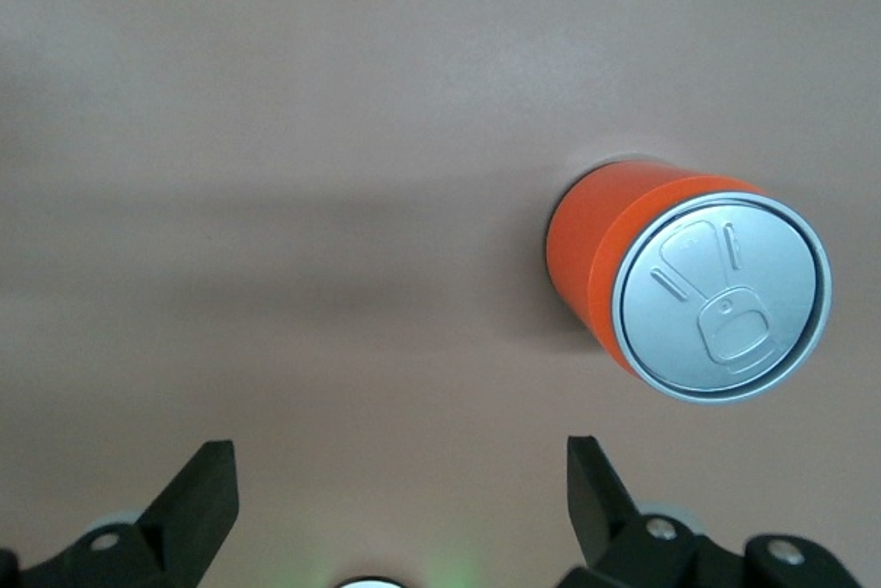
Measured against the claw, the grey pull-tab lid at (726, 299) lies right.
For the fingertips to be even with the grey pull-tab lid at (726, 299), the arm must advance 25.0cm.
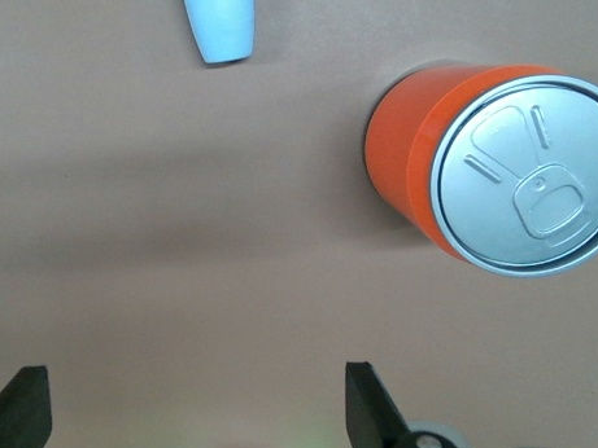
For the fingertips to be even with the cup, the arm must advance 37.5cm.
